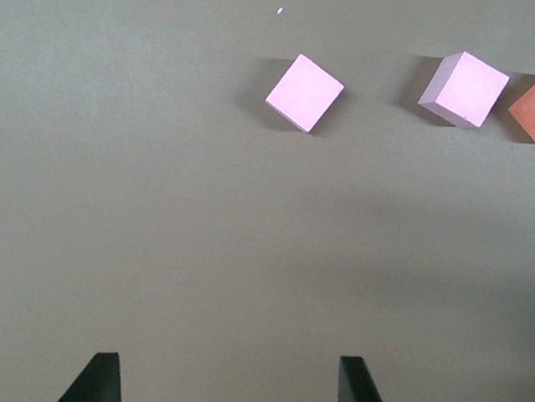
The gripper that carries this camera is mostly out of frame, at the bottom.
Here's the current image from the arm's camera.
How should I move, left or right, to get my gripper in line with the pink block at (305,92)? The pink block at (305,92)? right.
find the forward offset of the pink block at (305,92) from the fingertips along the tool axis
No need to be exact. 392 mm forward.
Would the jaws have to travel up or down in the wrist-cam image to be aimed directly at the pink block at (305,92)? Go up to aim at the pink block at (305,92).
